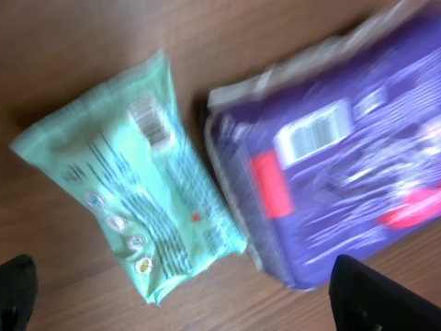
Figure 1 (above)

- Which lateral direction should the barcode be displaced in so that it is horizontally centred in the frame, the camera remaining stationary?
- Left.
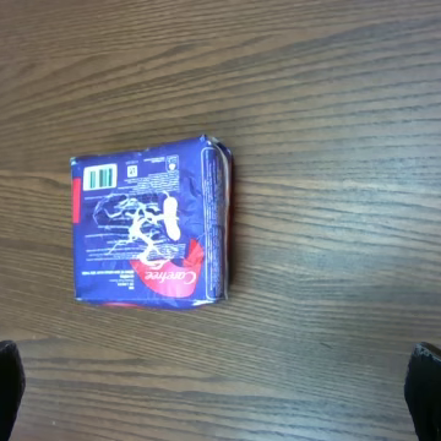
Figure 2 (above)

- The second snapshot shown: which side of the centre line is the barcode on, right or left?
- Left.
